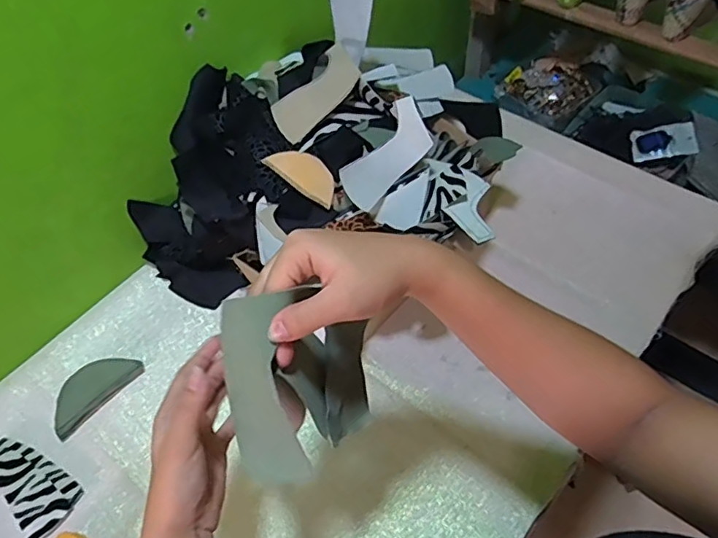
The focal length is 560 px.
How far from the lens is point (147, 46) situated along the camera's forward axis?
0.637 m

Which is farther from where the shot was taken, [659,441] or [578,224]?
[578,224]

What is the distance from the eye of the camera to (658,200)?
0.801m

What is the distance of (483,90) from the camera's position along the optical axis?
112.5 cm

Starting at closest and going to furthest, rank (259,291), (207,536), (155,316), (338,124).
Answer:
1. (259,291)
2. (207,536)
3. (338,124)
4. (155,316)

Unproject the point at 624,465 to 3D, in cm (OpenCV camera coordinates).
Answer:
(17.8, 13.2, 37.3)

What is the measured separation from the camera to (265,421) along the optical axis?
1.120ft

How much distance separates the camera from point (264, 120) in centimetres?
68.6

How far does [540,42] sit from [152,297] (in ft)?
3.513

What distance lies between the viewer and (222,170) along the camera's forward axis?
68.3cm

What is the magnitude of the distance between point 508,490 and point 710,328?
874mm

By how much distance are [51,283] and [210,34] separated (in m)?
0.371

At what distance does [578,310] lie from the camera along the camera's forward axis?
739 mm

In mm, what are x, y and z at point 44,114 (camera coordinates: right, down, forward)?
(-333, -163, 590)

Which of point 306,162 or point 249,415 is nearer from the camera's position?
point 249,415

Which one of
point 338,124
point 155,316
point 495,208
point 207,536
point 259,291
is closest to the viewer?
point 259,291

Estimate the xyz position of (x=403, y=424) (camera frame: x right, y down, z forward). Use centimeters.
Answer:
(5.3, 18.3, 65.3)

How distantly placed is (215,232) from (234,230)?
0.083 feet

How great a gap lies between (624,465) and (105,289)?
2.192ft

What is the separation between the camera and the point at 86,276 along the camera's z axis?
2.430ft

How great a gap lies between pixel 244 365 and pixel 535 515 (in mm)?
415

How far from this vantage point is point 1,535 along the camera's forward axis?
590 mm

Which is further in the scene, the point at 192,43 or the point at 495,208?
the point at 495,208
